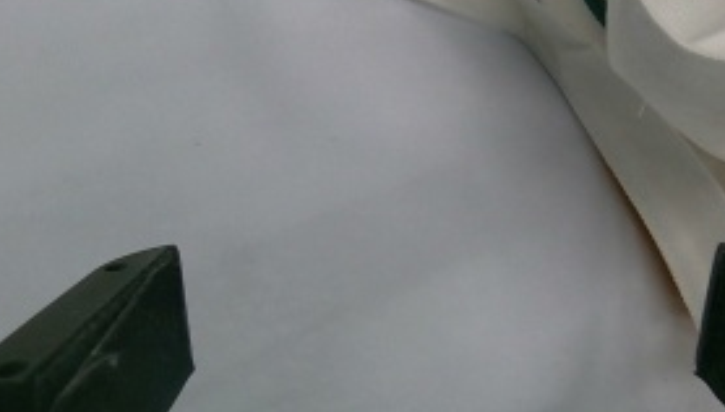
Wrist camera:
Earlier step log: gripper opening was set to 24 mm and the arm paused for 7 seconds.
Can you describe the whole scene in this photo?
A pale grey, smooth surface fills most of the view, with cream-coloured fabric-like material along the right side. Two dark gripper fingers reach in from the lower left and lower right edges, with nothing held between them.
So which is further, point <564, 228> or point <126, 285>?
point <564, 228>
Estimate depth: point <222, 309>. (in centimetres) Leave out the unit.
15.4
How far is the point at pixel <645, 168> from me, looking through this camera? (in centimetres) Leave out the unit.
17.3
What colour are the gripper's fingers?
The gripper's fingers are black.
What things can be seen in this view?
Two gripper fingers, a pale surface, cream fabric-like material
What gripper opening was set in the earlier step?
24 mm
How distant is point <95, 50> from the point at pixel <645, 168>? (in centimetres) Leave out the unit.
17.2
